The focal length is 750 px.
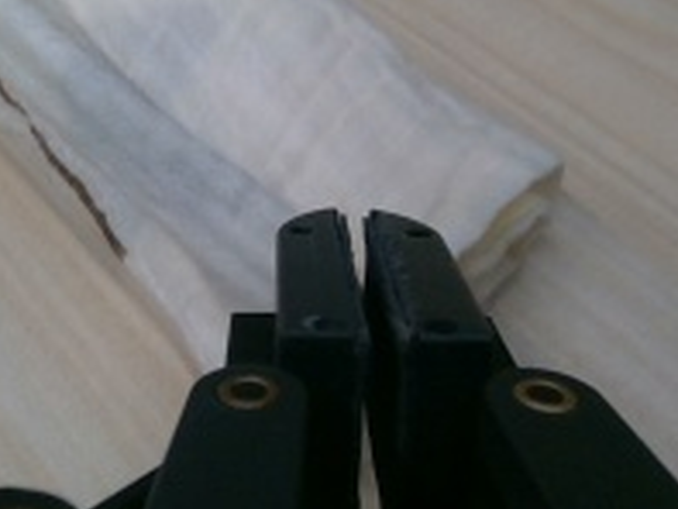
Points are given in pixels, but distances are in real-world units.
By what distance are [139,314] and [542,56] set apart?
0.334 feet

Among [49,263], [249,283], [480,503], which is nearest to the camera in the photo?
[480,503]

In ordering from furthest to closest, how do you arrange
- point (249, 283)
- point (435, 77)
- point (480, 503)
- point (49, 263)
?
point (435, 77) > point (49, 263) > point (249, 283) > point (480, 503)

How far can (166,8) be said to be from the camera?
0.527 feet

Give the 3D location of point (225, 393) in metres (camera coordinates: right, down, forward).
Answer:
(-0.011, 0.013, 0.070)

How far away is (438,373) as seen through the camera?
0.074m

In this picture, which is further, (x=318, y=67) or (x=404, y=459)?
(x=318, y=67)

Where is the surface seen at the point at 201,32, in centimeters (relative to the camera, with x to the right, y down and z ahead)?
(-3.0, -4.8, 15.7)

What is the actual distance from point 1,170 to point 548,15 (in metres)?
0.125

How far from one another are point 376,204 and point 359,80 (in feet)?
0.091

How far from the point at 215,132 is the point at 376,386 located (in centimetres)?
7.7

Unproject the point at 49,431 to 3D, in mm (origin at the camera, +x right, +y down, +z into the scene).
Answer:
(-50, 31, 127)

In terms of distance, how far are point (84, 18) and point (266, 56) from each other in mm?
47

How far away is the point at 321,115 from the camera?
5.42 inches

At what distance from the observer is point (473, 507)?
7.5cm

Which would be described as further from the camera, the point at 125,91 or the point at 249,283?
the point at 125,91

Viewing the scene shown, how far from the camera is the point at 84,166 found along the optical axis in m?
0.136

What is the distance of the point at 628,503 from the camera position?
0.058 metres

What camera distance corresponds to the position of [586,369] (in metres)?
0.135

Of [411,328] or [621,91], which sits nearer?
[411,328]

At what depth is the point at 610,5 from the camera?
0.172m

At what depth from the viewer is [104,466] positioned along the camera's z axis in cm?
12.5

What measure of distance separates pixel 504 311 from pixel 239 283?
0.162 ft
